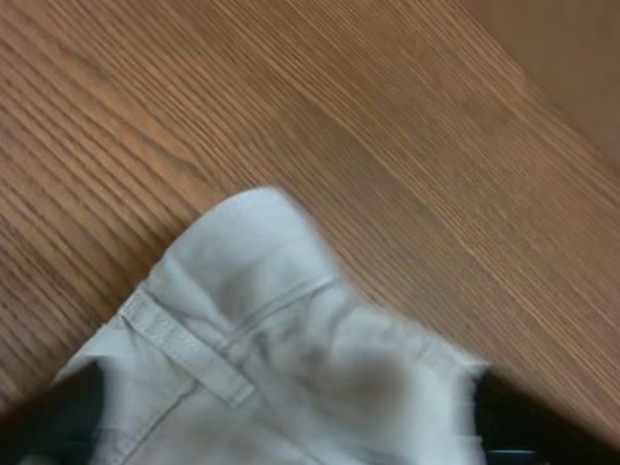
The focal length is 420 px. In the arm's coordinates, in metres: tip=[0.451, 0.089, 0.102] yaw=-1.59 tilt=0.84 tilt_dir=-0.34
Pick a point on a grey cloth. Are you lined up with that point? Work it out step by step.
Grey cloth: at (270, 373)
Where the gripper would land if lowered straight down: (213, 377)
Error right in the image: about 0.027 m
Error up in the image: about 0.003 m
Image right, in the arm's axes = (cos(yaw), sin(yaw)) = (cos(-1.59), sin(-1.59)) = (-0.019, -1.000)
Image up, in the arm's axes = (-sin(yaw), cos(yaw)) = (1.000, -0.019)
Move = error right * image right + error up * image up = 0.027 * (-0.019, -1.000) + 0.003 * (1.000, -0.019) = (0.002, -0.027) m
Target = tip + move = (0.451, 0.089) + (0.002, -0.027) = (0.453, 0.062) m
Length of the move = sqrt(0.002^2 + (-0.027)^2) = 0.027 m
Lined up (within 0.02 m)? 0.027 >= 0.02, so no
